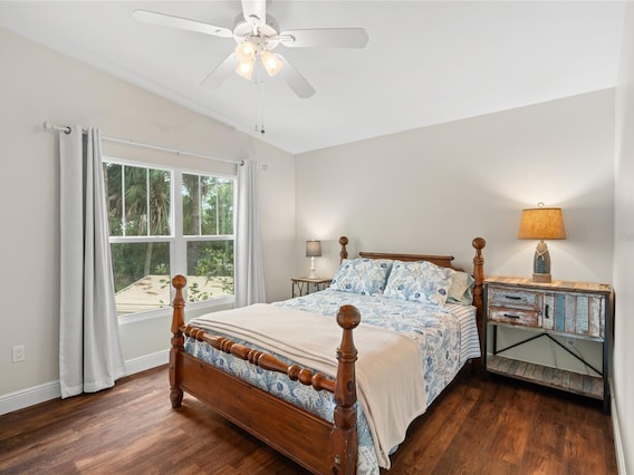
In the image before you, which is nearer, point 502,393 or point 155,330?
point 502,393

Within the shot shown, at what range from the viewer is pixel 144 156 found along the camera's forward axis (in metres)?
3.28

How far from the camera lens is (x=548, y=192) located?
3.07 meters

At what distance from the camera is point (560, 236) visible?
277 cm

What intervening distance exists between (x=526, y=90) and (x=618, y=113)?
66 cm

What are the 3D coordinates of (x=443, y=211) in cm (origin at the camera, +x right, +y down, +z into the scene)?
(132, -27, 365)

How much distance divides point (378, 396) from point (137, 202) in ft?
9.29

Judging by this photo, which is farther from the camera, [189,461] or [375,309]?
[375,309]

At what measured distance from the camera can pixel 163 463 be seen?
1.95 m

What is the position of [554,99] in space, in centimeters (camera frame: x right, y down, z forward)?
(202, -117, 303)

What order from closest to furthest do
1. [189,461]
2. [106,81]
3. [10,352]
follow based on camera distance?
[189,461] → [10,352] → [106,81]

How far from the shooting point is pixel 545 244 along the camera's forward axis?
296cm

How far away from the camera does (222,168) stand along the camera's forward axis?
396 centimetres

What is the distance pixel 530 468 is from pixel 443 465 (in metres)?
0.47

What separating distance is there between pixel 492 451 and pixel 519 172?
231cm

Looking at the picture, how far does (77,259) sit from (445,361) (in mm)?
2953

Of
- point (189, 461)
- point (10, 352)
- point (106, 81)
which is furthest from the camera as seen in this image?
point (106, 81)

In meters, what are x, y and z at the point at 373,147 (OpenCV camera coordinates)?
(0.67, -1.08, 4.16)

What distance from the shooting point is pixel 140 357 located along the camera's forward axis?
10.7 feet

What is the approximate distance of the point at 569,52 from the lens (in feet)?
7.83

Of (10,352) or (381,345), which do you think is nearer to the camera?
(381,345)

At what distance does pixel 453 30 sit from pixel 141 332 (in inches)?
141

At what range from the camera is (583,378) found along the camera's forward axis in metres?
2.82
